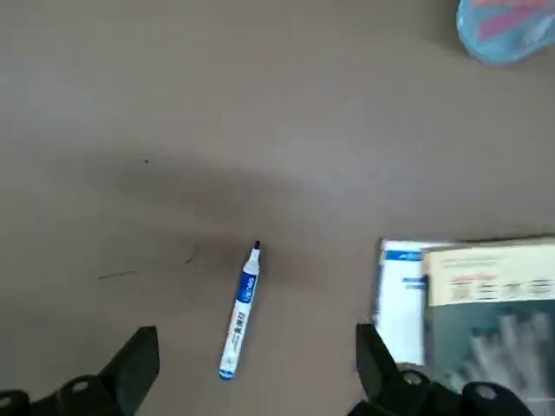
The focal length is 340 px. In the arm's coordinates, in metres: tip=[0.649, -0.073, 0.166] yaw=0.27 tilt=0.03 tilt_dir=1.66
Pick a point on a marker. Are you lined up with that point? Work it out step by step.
Marker: pixel (251, 269)
Going straight down, the gripper lands at: (269, 253)
Error right in the image ≈ -0.016 m
Error up in the image ≈ -0.013 m
Image right, in the arm's axes = (cos(yaw), sin(yaw)) = (cos(0.27), sin(0.27)) = (0.964, 0.267)
Image up, in the arm's axes = (-sin(yaw), cos(yaw)) = (-0.267, 0.964)
Move = error right · image right + error up · image up = -0.016 · (0.964, 0.267) + (-0.013) · (-0.267, 0.964) = (-0.012, -0.017) m
Target = tip + move = (0.649, -0.073) + (-0.012, -0.017) = (0.637, -0.090) m
Length of the move = √((-0.012)² + (-0.017)²) = 0.021 m
Lined up (within 0.02 m)? 0.021 ≥ 0.02, so no
